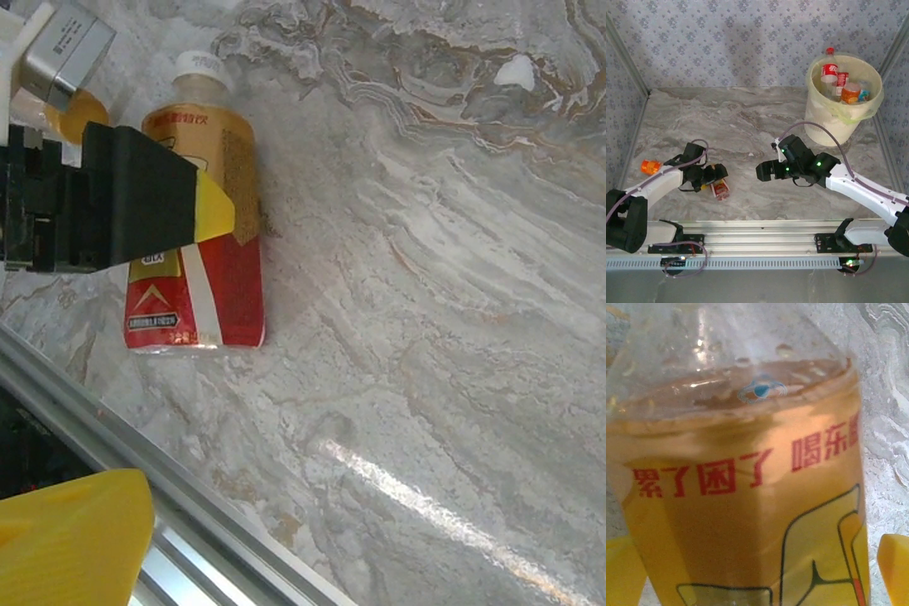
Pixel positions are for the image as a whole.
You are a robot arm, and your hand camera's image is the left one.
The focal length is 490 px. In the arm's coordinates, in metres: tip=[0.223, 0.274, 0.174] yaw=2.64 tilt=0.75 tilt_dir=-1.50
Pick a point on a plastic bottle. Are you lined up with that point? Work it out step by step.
Plastic bottle: pixel (196, 259)
Spot straight below the gripper: (530, 426)
Offset right in the picture ~ -0.153 m
Offset up in the picture ~ 0.087 m
Picture right, in the arm's axes = (cos(yaw), sin(yaw)) = (cos(2.64), sin(2.64)) = (-0.877, 0.481)
Picture up, in the arm's axes = (-sin(yaw), cos(yaw)) = (-0.481, -0.877)
Move = offset right * picture right + offset up * picture up = -0.153 * (-0.877, 0.481) + 0.087 * (-0.481, -0.877) = (0.092, -0.150) m
Goal = tip + move = (0.223, 0.274) + (0.092, -0.150) = (0.315, 0.124) m
Distance to move = sqrt(0.092**2 + (-0.150)**2) = 0.176 m
Lined up (within 0.02 m)? 0.176 >= 0.02, so no
